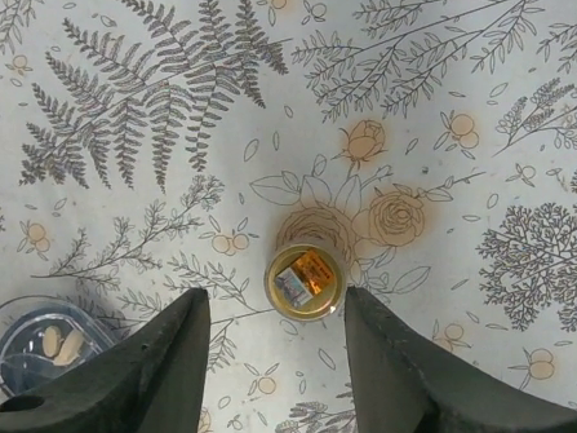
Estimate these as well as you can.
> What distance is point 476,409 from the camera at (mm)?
71 millimetres
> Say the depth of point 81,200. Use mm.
296 millimetres
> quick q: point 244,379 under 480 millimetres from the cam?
yes
